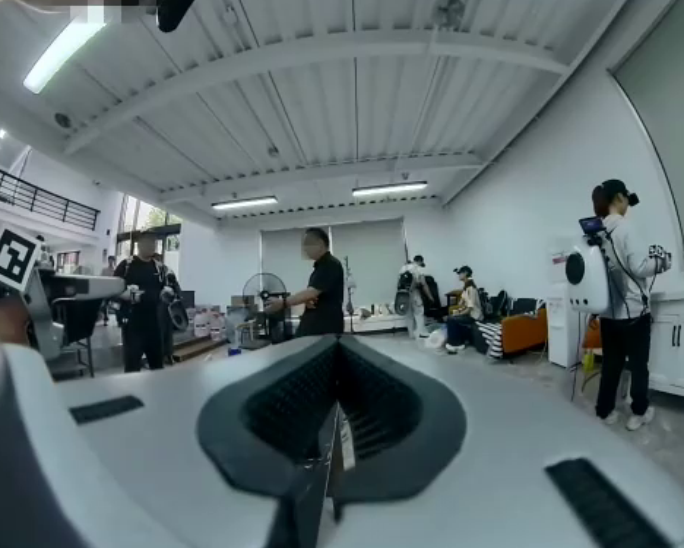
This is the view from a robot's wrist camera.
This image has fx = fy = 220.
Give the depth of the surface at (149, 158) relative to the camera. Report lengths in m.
Around 2.14 m.

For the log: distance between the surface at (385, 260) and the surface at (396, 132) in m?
Around 2.85 m.

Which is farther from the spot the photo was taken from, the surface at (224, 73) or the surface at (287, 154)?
The surface at (287, 154).

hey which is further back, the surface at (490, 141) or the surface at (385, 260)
The surface at (385, 260).

